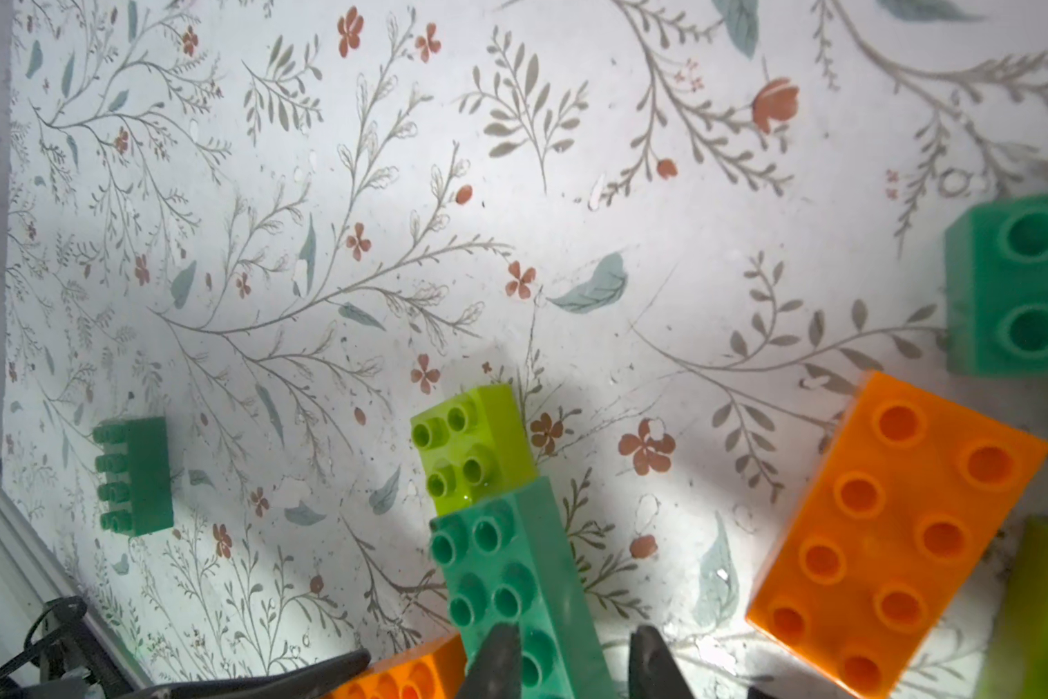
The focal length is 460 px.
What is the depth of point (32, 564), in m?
0.40
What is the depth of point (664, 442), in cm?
14.1
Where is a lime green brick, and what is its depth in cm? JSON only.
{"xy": [471, 440], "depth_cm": 14.1}
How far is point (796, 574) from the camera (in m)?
0.11
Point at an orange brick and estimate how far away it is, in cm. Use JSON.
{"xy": [927, 472], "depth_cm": 9.5}
